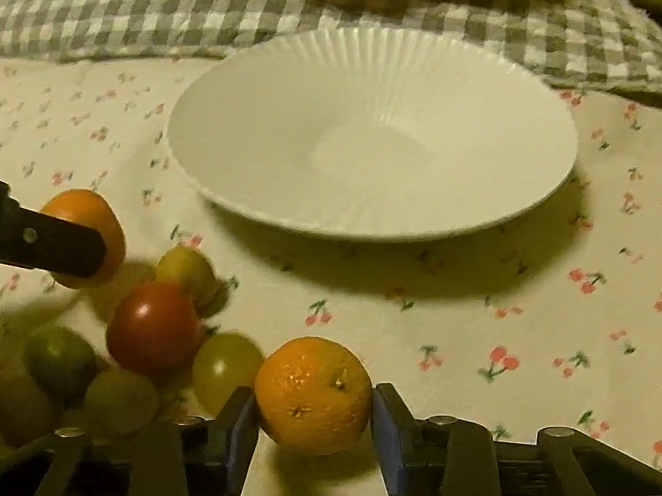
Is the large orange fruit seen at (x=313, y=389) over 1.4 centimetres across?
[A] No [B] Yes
[B]

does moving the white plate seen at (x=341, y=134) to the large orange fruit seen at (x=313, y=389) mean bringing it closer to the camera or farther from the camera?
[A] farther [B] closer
[B]

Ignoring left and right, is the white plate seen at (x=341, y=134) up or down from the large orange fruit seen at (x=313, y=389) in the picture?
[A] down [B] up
[B]

